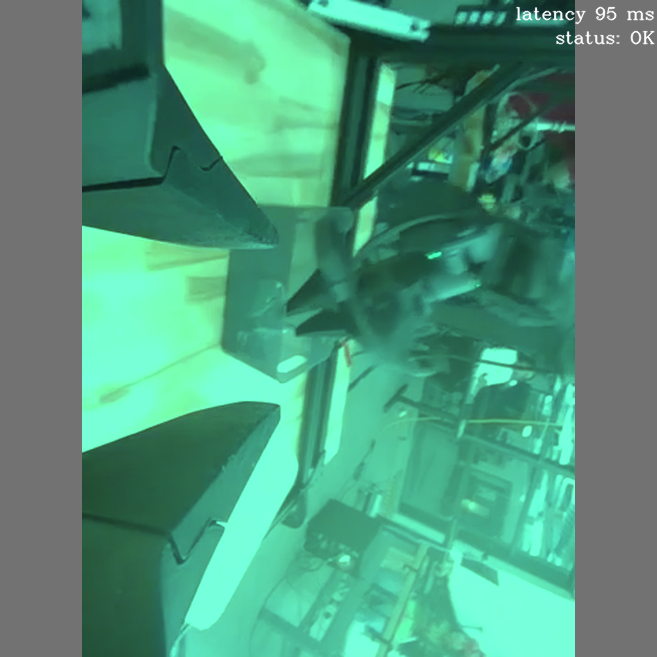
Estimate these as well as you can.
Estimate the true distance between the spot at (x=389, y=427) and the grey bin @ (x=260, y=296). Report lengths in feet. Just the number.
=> 15.8
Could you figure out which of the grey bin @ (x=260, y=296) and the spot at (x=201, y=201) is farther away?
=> grey bin @ (x=260, y=296)
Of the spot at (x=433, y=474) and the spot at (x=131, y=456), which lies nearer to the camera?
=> spot at (x=131, y=456)
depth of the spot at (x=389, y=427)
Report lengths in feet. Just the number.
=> 16.7
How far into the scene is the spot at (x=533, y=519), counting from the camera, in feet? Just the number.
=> 16.5
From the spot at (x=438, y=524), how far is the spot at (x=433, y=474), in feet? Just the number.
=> 2.0
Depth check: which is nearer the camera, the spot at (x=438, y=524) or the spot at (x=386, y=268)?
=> spot at (x=386, y=268)
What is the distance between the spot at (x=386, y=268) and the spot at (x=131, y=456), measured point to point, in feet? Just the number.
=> 1.1
